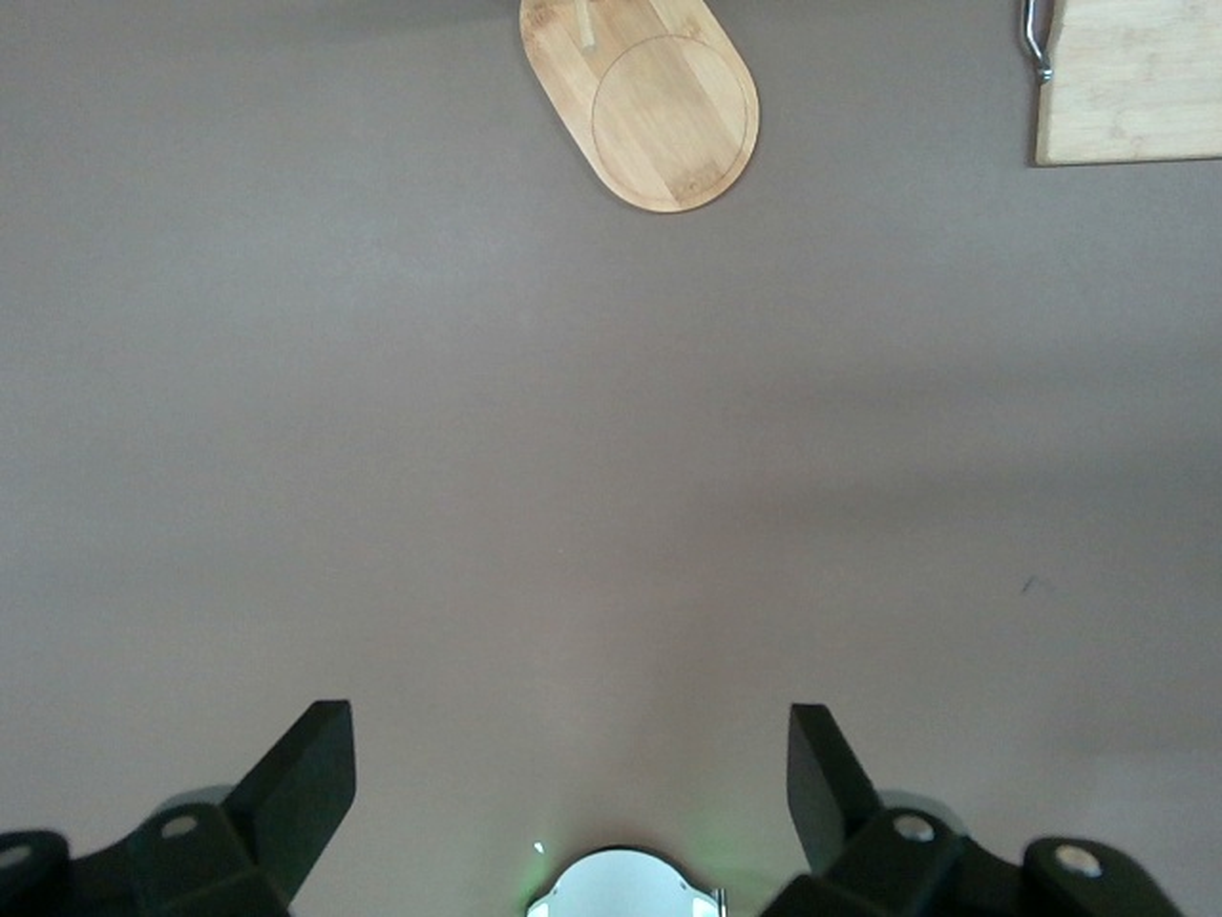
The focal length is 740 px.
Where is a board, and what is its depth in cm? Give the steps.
Location: (646, 81)
Edge pixels: (567, 130), (726, 35)
Span in pixels = √((726 - 567)² + (130 - 35)²) = 185 px
Actual span ≈ 13.9 cm
Depth = focal length × actual span / span in pixels = 740 × 13.9 / 185 = 55.6 cm
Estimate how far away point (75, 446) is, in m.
0.653
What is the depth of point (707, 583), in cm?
66.3
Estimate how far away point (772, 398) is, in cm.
62.5
